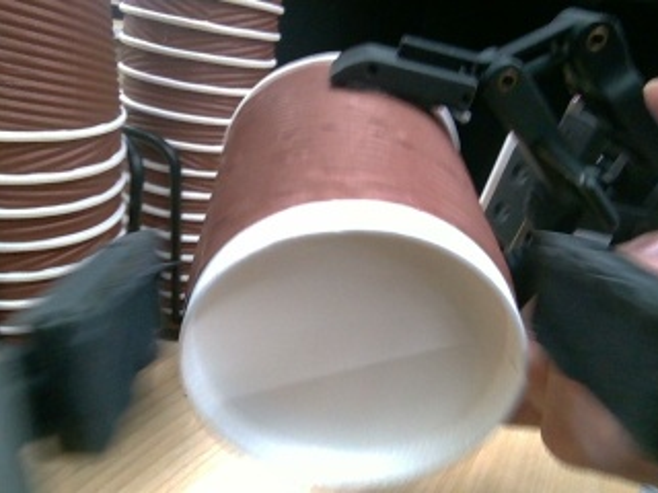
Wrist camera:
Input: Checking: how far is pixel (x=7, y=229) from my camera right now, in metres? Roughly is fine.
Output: 0.16 m
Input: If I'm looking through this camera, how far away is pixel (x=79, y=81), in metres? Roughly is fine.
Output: 0.16 m
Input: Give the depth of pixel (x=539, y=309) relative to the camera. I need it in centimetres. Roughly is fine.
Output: 9 cm
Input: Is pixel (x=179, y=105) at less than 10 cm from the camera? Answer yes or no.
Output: No
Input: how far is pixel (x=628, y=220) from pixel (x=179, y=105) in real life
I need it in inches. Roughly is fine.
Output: 8 in
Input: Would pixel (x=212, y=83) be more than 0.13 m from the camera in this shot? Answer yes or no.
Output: Yes
